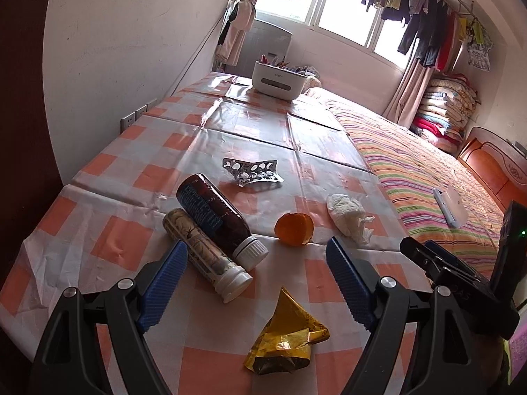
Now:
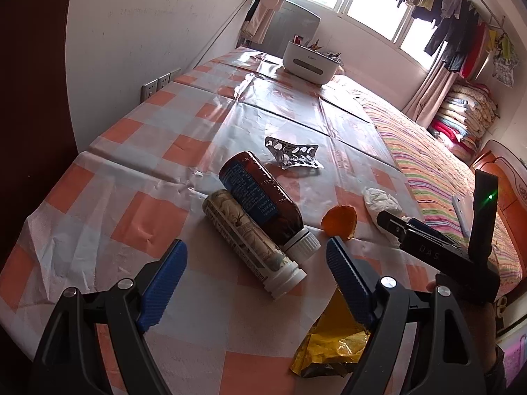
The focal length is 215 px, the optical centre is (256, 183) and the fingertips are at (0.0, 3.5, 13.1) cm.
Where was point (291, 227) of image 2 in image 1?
[238, 237]
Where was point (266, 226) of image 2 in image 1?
[215, 237]
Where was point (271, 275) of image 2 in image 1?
[217, 278]
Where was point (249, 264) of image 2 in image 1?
[200, 270]
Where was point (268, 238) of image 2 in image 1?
[216, 247]
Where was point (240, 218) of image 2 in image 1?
[191, 231]
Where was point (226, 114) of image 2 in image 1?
[191, 141]
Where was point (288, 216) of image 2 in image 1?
[234, 227]
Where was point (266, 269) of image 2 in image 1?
[213, 273]
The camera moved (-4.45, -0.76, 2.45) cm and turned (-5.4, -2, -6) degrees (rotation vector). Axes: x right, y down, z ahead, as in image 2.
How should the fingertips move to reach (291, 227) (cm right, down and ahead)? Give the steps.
Same point in image 1: (238, 237)
Lens distortion: small
Corrected for the turn = (238, 237) rotated by (5.4, 2, 6) degrees = (241, 214)
Shift in x = 241 - 291 = -50 px
Pixels from centre = 241 - 256 = -15 px
Depth = (focal length * move right - pixels from centre * move ahead) / shift = (215 * (-4.45) - (-15) * 2.45) / (-50) = (-956.75 - (-36.75)) / (-50) = -920 / (-50) = 18.4 cm
Right of the camera ~ 3.1 cm
Down from the camera ~ 3.9 cm
Offset = (right, down, depth) - fingertips = (3.1, 3.9, 18.4) - (0.0, 3.5, 13.1) = (3.1, 0.4, 5.3) cm
Is that point where the fingertips would close? no
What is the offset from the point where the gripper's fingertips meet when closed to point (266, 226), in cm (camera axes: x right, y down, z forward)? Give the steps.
Same point in image 1: (215, 237)
Lens distortion: small
Corrected for the turn = (215, 237) rotated by (5.4, 2, 6) degrees = (219, 212)
Shift in x = 219 - 266 = -47 px
Pixels from centre = 219 - 256 = -37 px
Depth = (focal length * move right - pixels from centre * move ahead) / shift = (215 * (-4.45) - (-37) * 2.45) / (-47) = (-956.75 - (-90.65)) / (-47) = -866.1 / (-47) = 18.4 cm
Right of the camera = (x - centre x) * depth / focal length = (266 - 256) * 18.4 / 215 = 0.9 cm
Down from the camera = (y - centre y) * depth / focal length = (226 - 183) * 18.4 / 215 = 3.7 cm
Offset = (right, down, depth) - fingertips = (0.9, 3.7, 18.4) - (0.0, 3.5, 13.1) = (0.9, 0.2, 5.3) cm
Is that point where the fingertips would close? no
